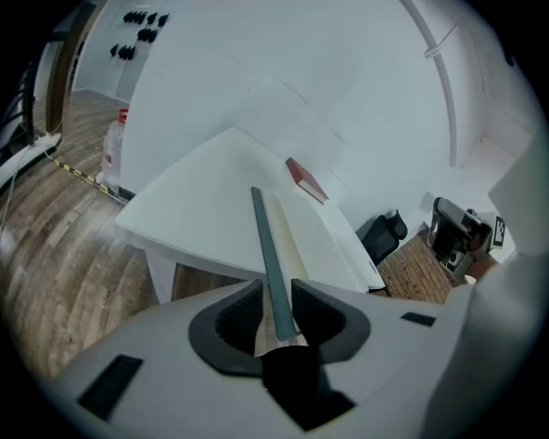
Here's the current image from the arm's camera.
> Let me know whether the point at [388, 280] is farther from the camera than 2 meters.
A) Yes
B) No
B
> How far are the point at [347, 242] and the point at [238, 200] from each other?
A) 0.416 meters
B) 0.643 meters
A
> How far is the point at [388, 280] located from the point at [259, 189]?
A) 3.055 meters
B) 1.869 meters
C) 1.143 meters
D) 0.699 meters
B
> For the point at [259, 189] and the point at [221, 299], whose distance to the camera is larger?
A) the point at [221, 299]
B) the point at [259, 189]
B
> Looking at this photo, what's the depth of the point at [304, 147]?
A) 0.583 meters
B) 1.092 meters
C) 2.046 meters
A
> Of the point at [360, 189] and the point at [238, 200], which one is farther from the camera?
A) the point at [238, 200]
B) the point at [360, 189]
B
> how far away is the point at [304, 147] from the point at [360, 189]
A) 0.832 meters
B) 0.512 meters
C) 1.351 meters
B
